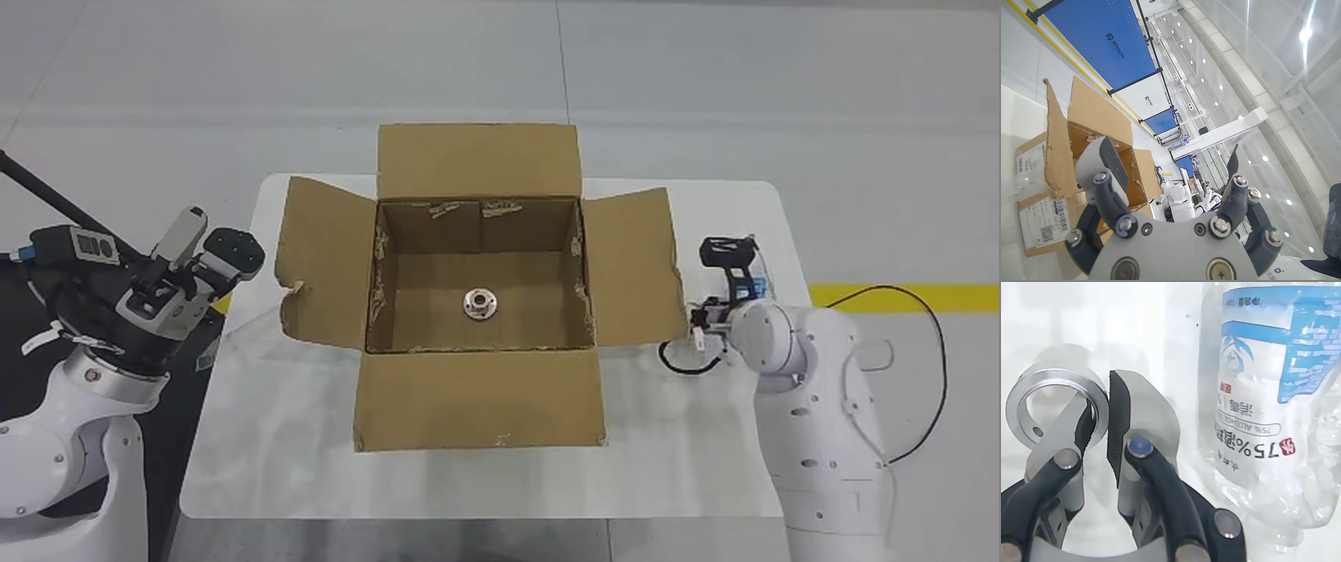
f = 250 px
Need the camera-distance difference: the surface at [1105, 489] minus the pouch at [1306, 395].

0.059 meters

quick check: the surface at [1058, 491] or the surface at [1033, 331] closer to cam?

The surface at [1058, 491]

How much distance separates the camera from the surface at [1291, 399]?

0.116 meters

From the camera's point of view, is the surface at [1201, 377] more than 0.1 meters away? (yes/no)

Yes

